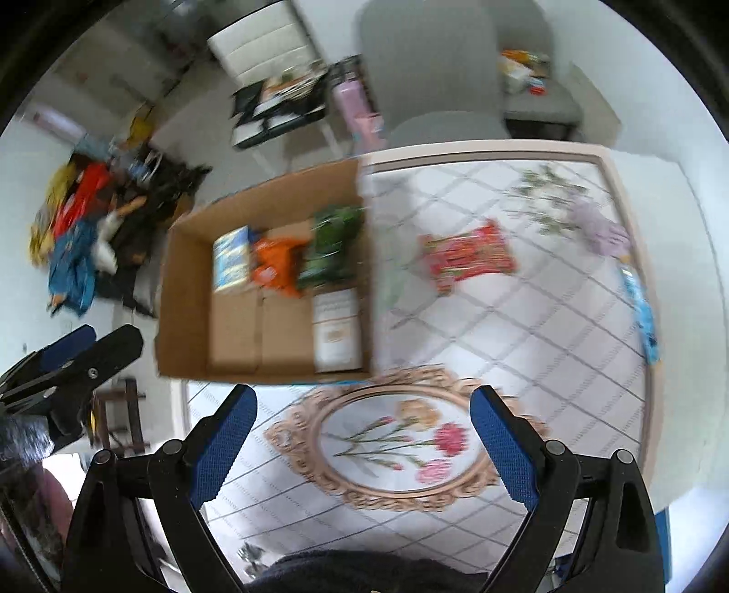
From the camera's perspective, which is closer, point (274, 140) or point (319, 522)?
point (319, 522)

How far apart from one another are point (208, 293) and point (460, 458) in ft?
1.586

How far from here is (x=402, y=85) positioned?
0.626 metres

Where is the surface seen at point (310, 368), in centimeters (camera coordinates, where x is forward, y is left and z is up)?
(37.7, 6.9, -8.0)

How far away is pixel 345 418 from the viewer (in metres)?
0.363

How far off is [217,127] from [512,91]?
2.159 meters

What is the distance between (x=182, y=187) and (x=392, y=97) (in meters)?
1.507

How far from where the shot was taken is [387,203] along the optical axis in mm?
399

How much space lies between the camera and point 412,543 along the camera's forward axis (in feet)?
0.990

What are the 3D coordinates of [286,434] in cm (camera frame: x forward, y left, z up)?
(38.2, 11.2, -18.7)

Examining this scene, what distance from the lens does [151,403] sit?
4.689 ft

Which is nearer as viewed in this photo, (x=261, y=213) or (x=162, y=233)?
(x=261, y=213)

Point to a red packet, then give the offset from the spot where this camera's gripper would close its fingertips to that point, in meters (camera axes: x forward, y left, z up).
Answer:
(469,256), offset (0.225, -0.145, 0.108)

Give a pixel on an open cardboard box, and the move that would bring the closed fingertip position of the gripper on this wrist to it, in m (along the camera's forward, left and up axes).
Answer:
[182,283], offset (0.271, 0.298, 0.080)

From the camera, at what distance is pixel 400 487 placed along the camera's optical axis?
0.325 metres

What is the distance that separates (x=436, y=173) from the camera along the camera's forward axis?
1.267 feet

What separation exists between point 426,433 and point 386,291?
19.7 cm

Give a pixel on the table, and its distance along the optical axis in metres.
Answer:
[538,347], 0.311 metres

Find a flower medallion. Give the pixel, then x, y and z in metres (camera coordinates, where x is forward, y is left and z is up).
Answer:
(392, 438), at (0.342, -0.041, -0.170)

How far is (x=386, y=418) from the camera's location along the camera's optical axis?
349mm

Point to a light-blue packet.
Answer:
[640, 310]

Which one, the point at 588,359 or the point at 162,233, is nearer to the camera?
the point at 588,359
